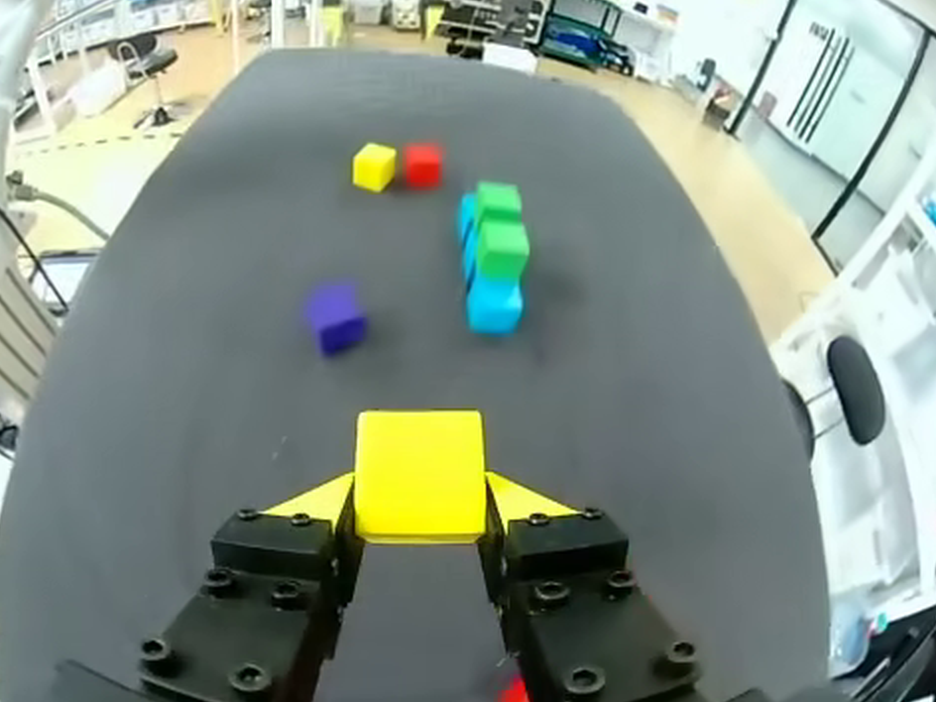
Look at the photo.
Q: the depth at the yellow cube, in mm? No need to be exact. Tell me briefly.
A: Roughly 90 millimeters from the viewpoint.
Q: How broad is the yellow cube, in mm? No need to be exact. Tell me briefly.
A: Probably around 30 millimeters.
